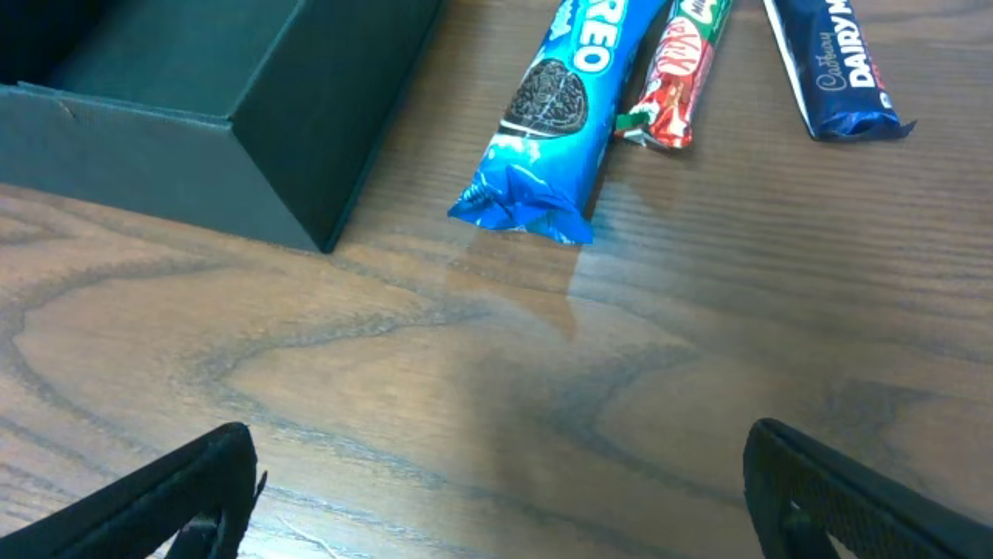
| TCP delta to the blue packet @ (x=840, y=90) | 14.8 centimetres right, 5.5 centimetres up and 15.6 centimetres forward |
